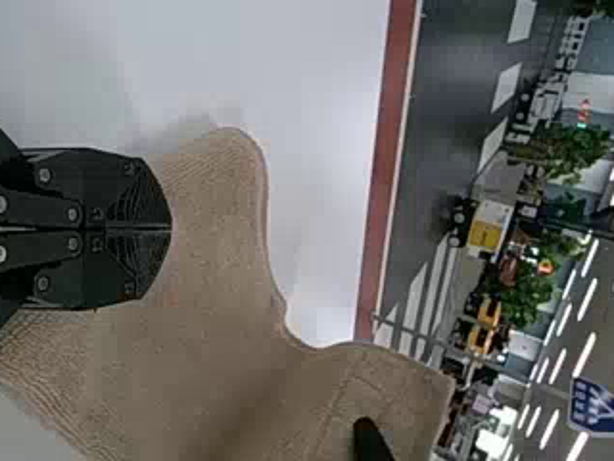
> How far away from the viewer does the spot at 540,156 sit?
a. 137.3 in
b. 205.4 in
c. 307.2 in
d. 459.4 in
c. 307.2 in
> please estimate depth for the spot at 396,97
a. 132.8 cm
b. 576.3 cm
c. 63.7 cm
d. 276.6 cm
d. 276.6 cm
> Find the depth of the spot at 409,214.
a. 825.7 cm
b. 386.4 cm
b. 386.4 cm
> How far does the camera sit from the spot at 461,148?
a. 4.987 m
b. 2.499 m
a. 4.987 m
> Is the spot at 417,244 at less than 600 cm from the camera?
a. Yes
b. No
a. Yes
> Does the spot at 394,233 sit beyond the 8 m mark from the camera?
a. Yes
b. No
b. No
